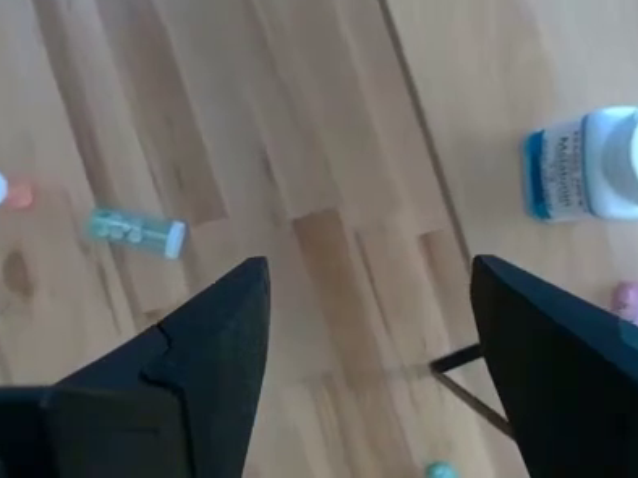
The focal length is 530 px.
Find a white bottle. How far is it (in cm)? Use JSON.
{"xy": [619, 164], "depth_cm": 20.8}
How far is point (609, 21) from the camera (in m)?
0.299
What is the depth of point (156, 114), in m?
0.394
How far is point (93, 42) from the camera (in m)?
0.390
